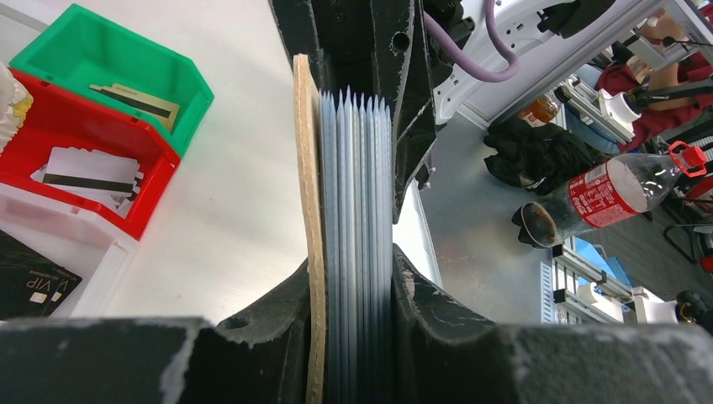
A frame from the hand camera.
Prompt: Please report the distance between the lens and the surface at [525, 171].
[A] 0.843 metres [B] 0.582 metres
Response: A

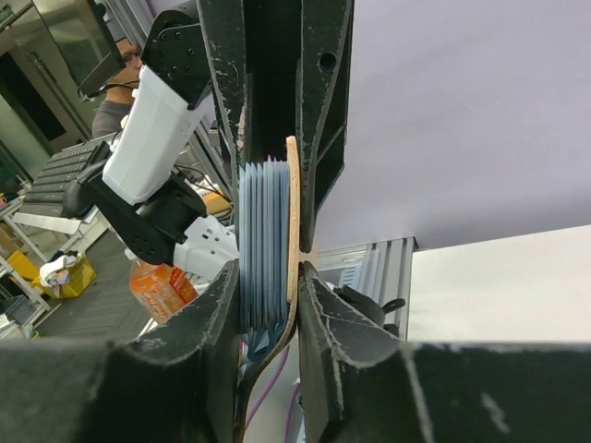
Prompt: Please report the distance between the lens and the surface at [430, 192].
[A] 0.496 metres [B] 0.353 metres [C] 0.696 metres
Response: C

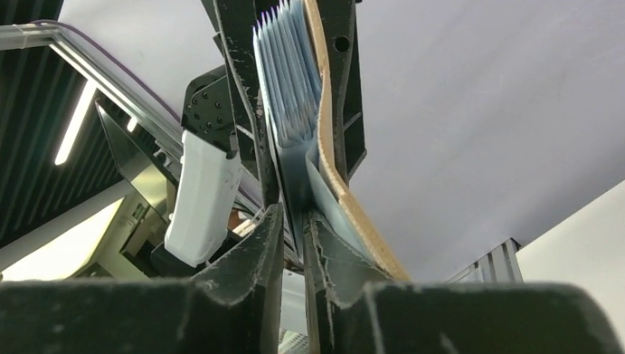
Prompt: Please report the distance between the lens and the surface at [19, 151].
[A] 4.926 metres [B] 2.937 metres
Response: B

